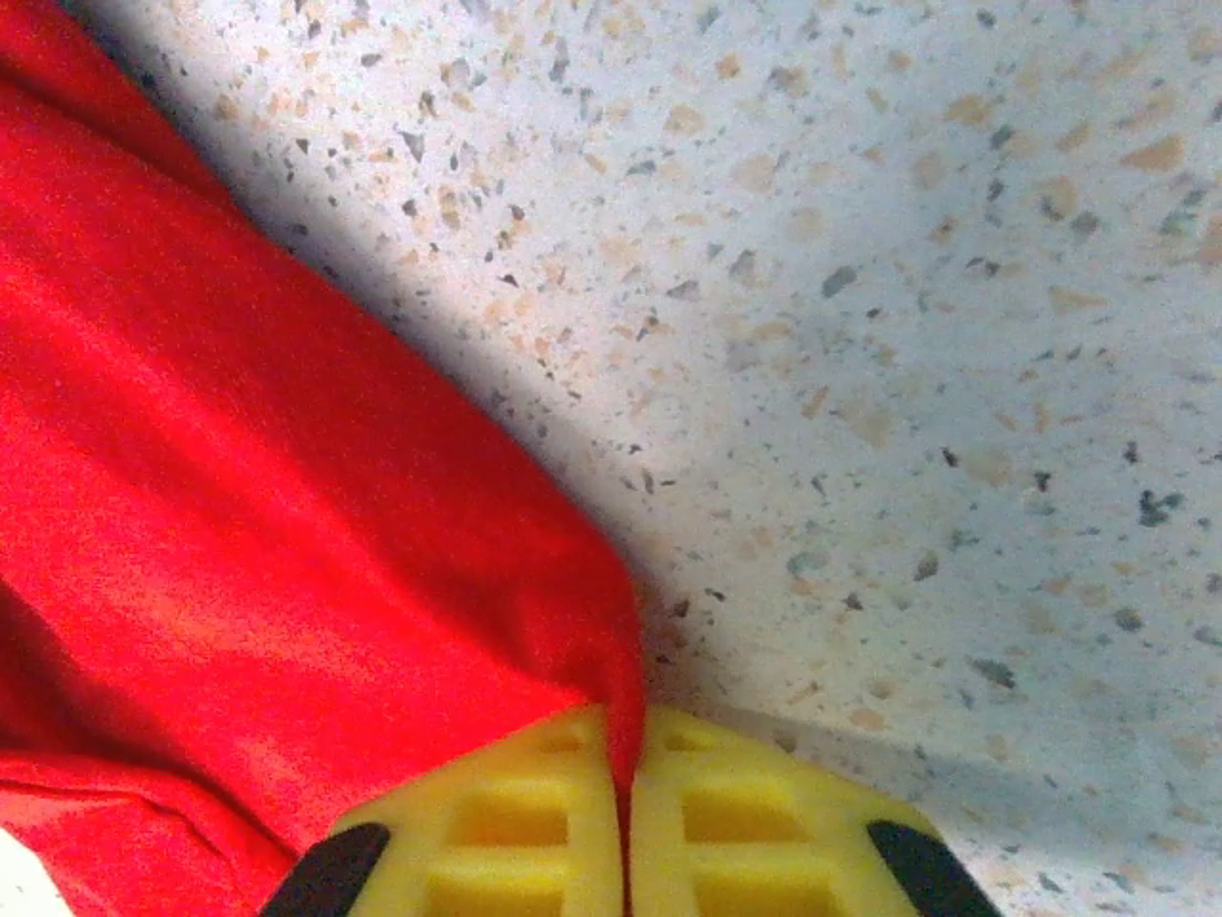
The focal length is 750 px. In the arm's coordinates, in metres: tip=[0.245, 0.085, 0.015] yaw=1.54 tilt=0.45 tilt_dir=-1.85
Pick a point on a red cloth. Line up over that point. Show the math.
Red cloth: pixel (294, 583)
Spot straight below the gripper: (648, 708)
Offset right in the image ~ -0.051 m
Offset up in the image ~ 0.012 m
Image right, in the arm's axes = (cos(yaw), sin(yaw)) = (cos(1.54), sin(1.54)) = (0.031, 1.000)
Image up, in the arm's axes = (-sin(yaw), cos(yaw)) = (-1.000, 0.031)
Move = offset right * image right + offset up * image up = -0.051 * (0.031, 1.000) + 0.012 * (-1.000, 0.031) = (-0.014, -0.051) m
New position = tip + move = (0.245, 0.085) + (-0.014, -0.051) = (0.231, 0.034) m
Distance to move = sqrt((-0.014)**2 + (-0.051)**2) = 0.053 m
Lined up before the move (within 0.02 m)? 0.053 >= 0.02, so no
